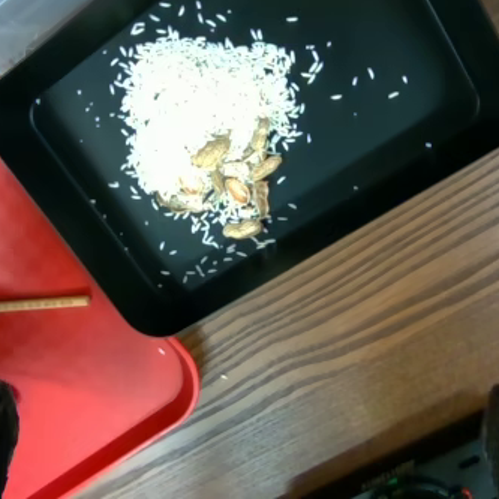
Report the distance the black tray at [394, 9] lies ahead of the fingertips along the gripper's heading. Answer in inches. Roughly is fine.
~9 inches.
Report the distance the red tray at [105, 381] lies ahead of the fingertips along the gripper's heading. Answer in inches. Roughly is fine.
~9 inches.
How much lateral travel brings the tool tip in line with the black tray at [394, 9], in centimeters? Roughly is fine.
Right by 8 centimeters.
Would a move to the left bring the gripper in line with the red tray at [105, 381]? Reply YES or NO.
YES.
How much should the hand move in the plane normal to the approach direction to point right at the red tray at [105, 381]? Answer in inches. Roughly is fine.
Left by 4 inches and down by 8 inches.
